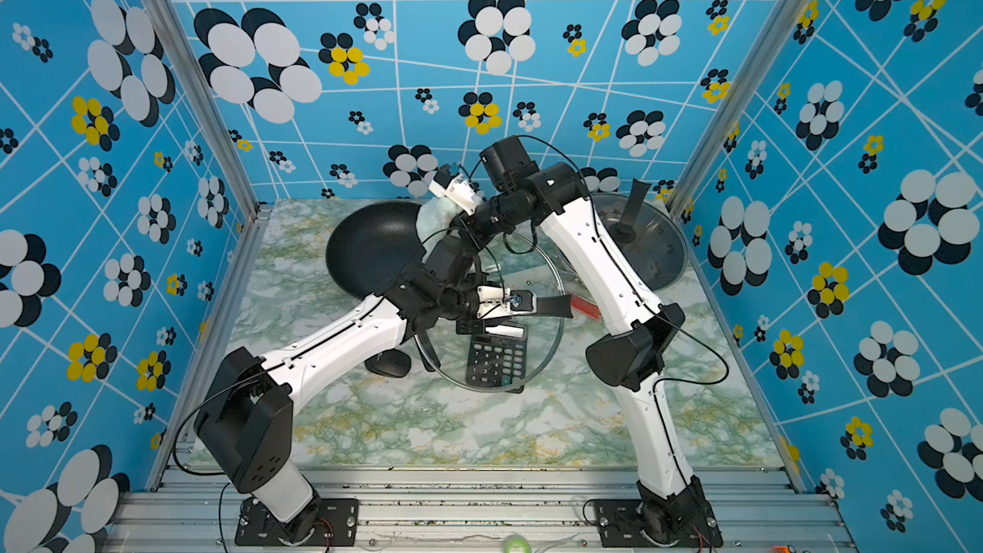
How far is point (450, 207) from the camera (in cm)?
73.6
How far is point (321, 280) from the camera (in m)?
1.08
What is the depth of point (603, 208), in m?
1.22
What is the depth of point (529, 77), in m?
0.98
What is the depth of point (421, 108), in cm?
104.1
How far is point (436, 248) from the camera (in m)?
0.62
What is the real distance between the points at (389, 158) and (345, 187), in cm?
16.4
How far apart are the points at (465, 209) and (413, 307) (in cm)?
20.7
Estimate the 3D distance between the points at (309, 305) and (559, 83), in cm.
76.5
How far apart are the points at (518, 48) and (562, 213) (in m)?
0.51
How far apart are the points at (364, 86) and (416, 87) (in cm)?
11.6
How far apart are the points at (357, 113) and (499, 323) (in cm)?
62.5
